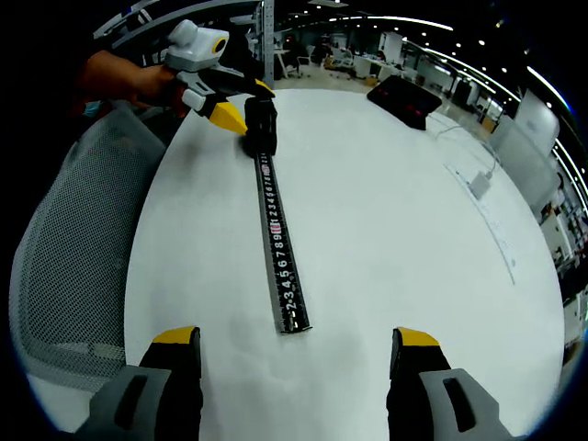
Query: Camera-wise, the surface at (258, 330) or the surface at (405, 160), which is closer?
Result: the surface at (258, 330)
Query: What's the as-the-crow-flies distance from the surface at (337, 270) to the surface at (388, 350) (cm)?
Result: about 9.4 centimeters
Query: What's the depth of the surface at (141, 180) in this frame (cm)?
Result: about 26.4 centimeters
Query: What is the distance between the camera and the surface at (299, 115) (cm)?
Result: about 34.4 centimeters
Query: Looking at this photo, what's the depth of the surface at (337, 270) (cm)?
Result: about 18.2 centimeters
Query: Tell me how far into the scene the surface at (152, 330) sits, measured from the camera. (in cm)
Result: about 13.8 centimeters
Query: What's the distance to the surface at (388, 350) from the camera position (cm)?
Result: about 14.1 centimeters
